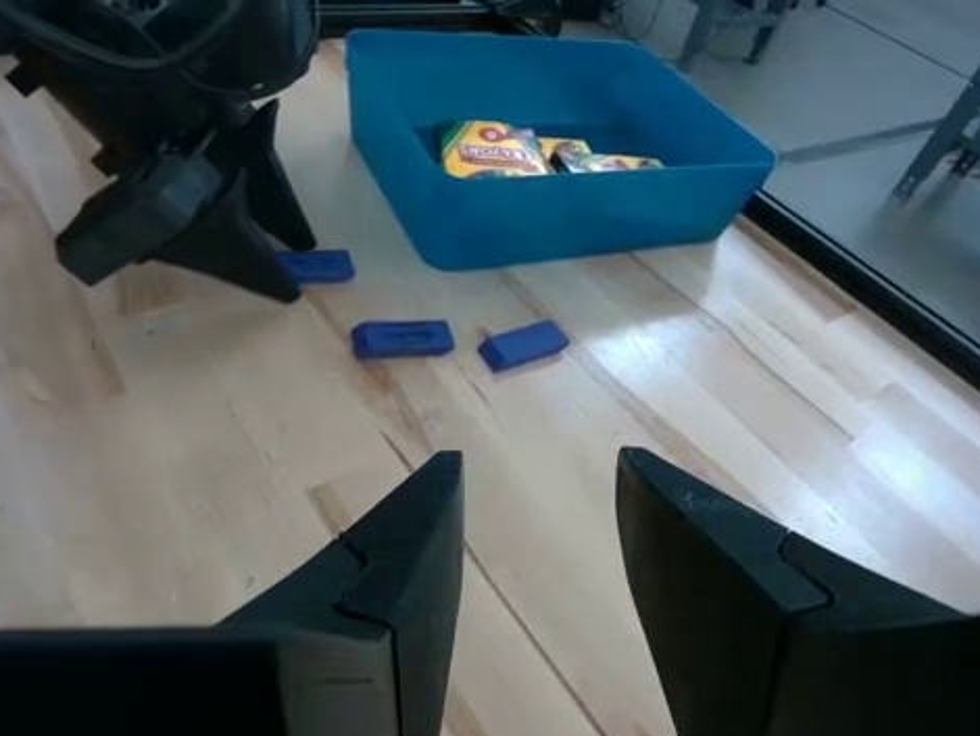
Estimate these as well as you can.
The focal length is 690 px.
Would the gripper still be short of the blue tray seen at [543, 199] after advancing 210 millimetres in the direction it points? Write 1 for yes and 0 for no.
1

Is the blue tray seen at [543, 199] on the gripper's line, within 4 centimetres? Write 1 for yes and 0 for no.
1

